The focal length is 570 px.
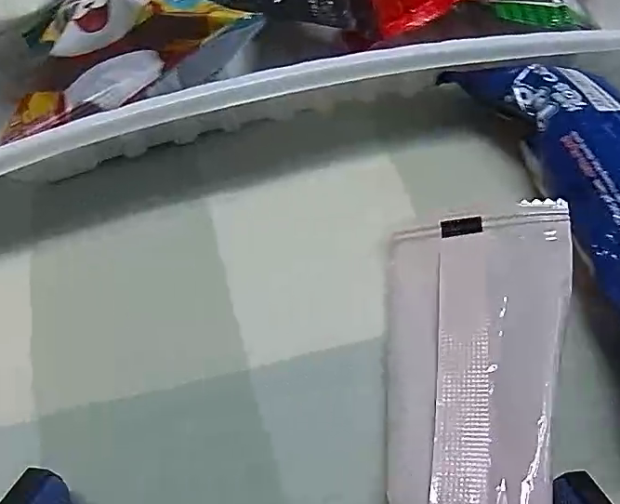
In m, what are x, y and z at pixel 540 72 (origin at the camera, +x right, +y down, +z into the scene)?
(0.075, -0.061, 0.172)

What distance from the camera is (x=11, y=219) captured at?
0.173m

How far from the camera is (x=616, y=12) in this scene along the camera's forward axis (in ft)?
0.775

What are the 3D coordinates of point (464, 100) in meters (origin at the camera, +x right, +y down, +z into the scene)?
(0.055, -0.056, 0.198)

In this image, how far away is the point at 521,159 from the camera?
0.592 feet

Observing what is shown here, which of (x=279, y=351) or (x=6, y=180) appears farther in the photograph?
(x=6, y=180)

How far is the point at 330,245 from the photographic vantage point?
165 millimetres

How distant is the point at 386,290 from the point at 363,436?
1.62 inches

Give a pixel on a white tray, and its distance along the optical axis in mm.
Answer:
[323, 75], 155 mm

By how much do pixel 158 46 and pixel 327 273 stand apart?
8.7cm

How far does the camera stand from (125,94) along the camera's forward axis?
15.8 cm

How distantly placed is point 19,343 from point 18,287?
0.064ft

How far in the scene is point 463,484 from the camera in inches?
4.36

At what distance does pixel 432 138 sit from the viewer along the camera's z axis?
0.187 meters

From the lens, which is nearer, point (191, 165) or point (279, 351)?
point (279, 351)

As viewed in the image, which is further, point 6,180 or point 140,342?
point 6,180

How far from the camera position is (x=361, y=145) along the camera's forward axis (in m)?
0.185

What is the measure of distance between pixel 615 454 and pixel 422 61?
123mm

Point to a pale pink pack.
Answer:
[462,452]
